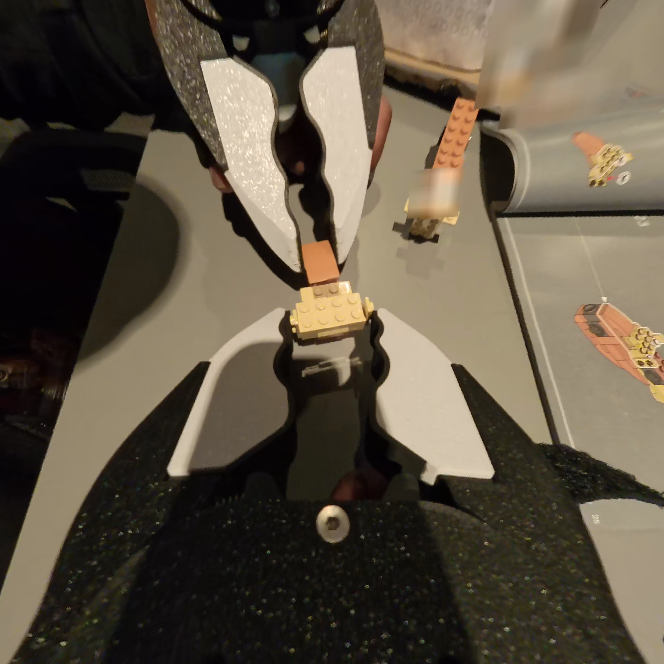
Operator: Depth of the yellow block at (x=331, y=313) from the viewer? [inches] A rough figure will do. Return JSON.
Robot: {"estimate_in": 5}
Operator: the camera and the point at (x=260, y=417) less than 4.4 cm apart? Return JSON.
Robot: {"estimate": false}
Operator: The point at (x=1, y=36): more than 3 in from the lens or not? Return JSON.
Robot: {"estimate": true}
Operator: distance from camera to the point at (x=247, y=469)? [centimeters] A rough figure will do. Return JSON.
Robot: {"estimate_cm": 6}
